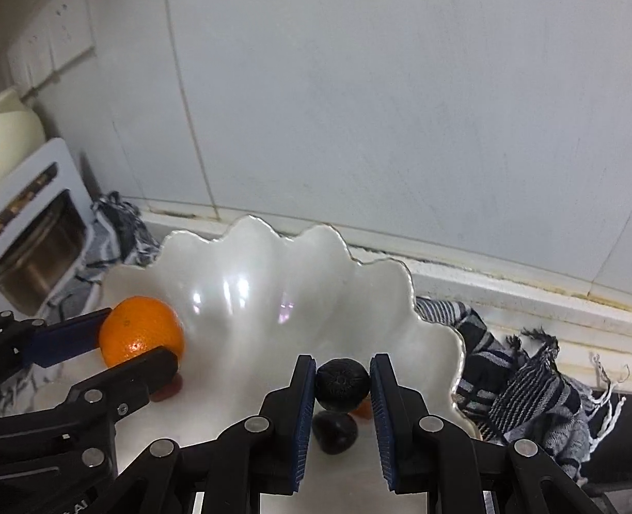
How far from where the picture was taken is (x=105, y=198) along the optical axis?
0.313 metres

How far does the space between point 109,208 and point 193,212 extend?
0.106m

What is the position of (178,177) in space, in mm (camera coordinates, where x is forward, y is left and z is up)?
(277, 131, 76)

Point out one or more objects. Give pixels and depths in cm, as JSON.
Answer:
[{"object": "small dark fruit", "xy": [342, 382], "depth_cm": 10.9}]

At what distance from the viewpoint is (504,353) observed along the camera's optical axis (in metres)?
0.196

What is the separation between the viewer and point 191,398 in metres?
0.206

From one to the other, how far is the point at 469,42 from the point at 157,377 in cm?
21.8

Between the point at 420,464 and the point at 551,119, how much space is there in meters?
0.181

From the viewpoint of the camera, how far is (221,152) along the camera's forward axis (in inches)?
9.40

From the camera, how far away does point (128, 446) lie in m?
0.172

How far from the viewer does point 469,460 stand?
0.055 metres

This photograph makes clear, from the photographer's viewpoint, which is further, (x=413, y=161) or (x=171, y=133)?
(x=171, y=133)

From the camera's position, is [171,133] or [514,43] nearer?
[514,43]

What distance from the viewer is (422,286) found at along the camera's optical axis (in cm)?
23.9

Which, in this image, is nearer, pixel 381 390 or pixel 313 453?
pixel 381 390

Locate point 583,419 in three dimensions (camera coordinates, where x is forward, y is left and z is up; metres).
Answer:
(0.137, -0.181, -0.109)

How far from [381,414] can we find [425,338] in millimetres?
104

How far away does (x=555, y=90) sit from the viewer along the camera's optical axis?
0.387ft
